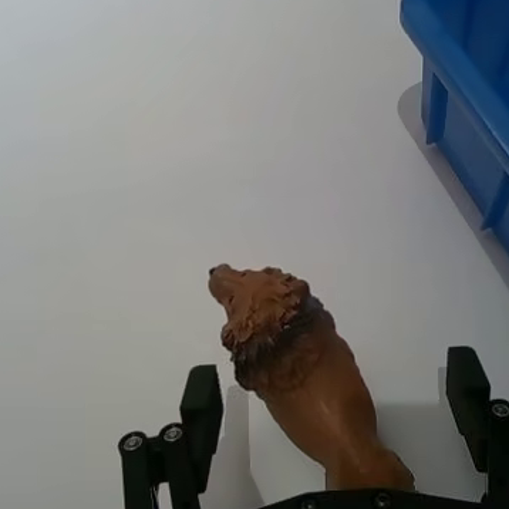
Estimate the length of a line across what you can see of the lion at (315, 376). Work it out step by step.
Physical size ≈ 2.9 cm
Edge pixels: (266, 406), (353, 355)
Apparent size = sqrt((353 - 266)^2 + (406 - 355)^2) = 101 px
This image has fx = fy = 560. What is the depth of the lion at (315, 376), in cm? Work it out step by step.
Distance = focal length * physical size / apparent size = 560 * 2.9 / 101 = 16.1 cm
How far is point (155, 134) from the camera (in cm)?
26.6
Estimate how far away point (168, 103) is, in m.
0.275
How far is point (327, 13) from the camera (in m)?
0.293
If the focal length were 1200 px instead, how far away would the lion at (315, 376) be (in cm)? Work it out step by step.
Distance = focal length * physical size / apparent size = 1200 * 2.9 / 101 = 34.5 cm
